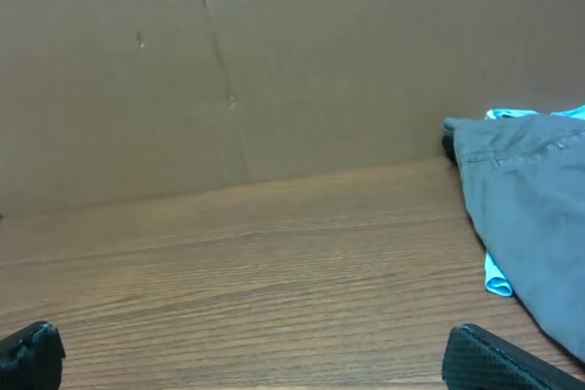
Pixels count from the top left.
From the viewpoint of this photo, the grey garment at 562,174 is 399 mm away.
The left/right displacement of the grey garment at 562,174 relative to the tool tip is 302 mm to the right.
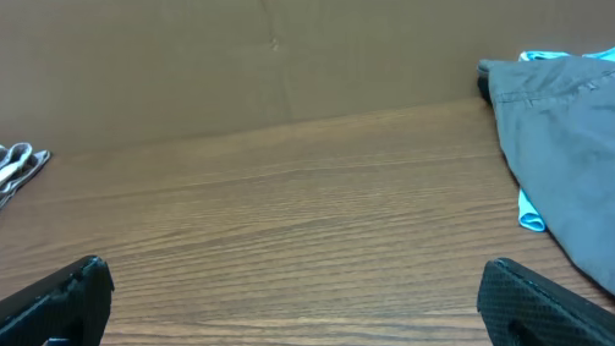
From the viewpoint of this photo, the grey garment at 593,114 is 399 mm away.
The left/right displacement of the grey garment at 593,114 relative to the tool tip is 302 mm to the right.
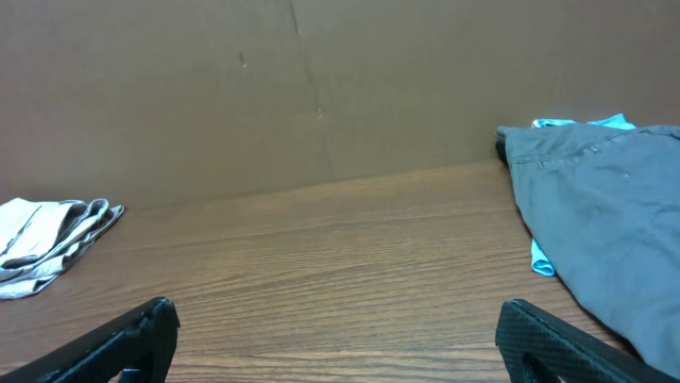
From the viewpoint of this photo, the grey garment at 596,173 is 399 mm away.
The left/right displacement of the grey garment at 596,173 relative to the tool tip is 302 mm to the right.
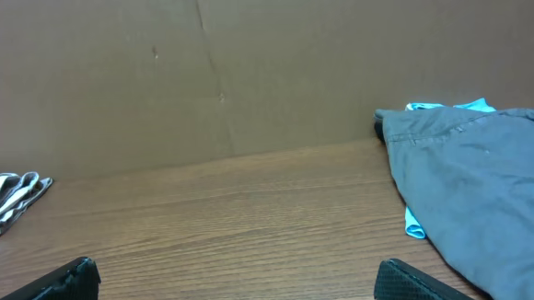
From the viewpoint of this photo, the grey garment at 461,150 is 399 mm away.
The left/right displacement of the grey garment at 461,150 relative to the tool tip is 302 mm to the right.
